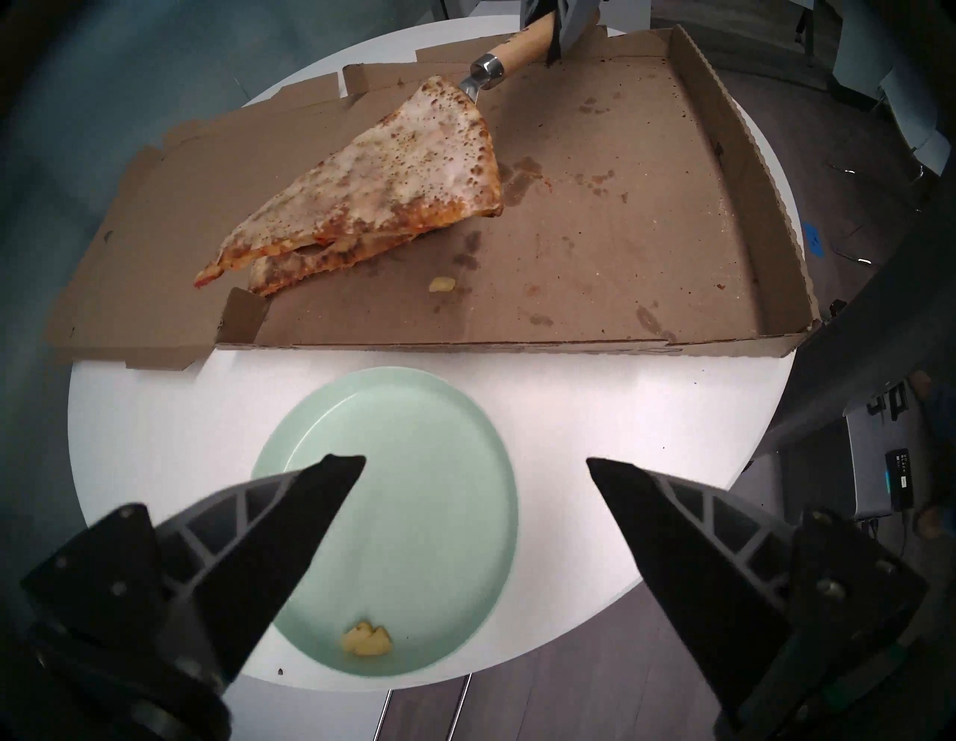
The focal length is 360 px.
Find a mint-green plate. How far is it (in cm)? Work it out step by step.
Pixel: (416, 551)
Edge pixels: (368, 369), (411, 670)
Size in the image = sqrt((411 - 368)^2 + (670 - 369)^2) = 304 px
True size: about 18.5 cm
Depth = focal length * true size / size in the image = 360 * 18.5 / 304 = 21.9 cm
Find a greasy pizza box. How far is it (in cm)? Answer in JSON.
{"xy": [642, 235], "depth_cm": 26.9}
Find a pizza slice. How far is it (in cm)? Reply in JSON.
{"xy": [416, 173], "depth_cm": 18.6}
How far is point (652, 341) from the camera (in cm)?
20.5
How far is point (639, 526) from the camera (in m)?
0.086
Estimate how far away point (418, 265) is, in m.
0.304
